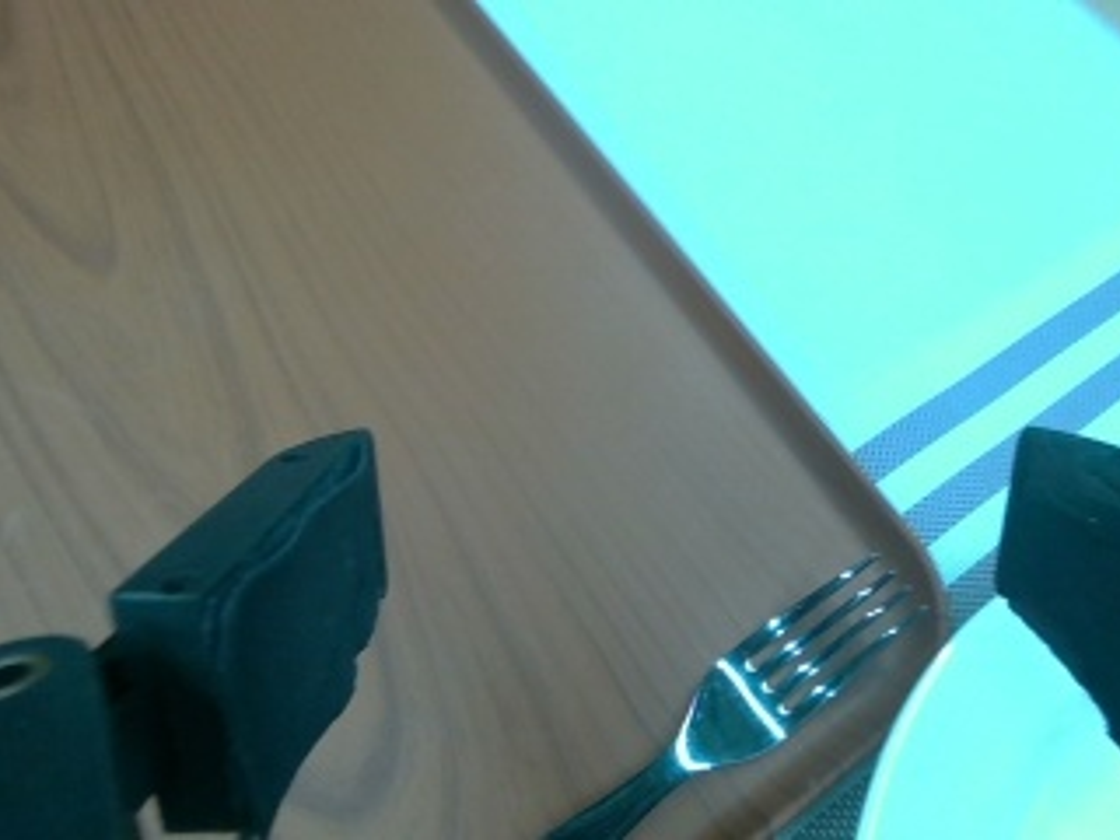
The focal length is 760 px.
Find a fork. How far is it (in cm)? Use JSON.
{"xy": [775, 680], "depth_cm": 19.6}
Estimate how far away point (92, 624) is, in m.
0.18
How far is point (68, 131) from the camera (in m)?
0.25
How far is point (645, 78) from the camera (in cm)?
28.9
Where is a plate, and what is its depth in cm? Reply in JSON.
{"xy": [1006, 764], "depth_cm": 16.8}
